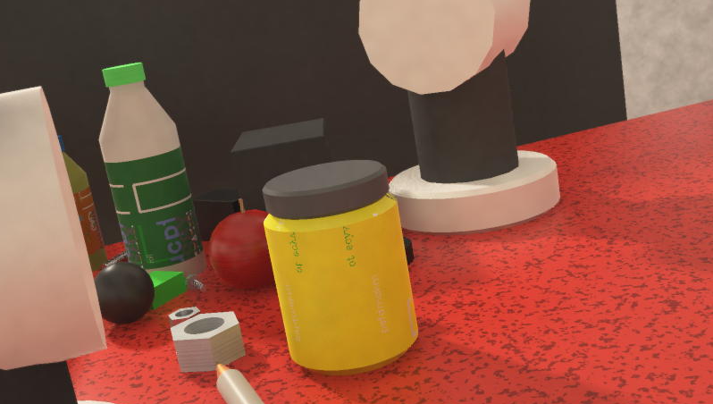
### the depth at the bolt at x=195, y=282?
63.2 centimeters.

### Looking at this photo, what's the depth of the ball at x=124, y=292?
57.2 centimeters.

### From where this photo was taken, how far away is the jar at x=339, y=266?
43.5 centimeters.

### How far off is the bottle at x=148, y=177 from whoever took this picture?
64.4 centimeters.

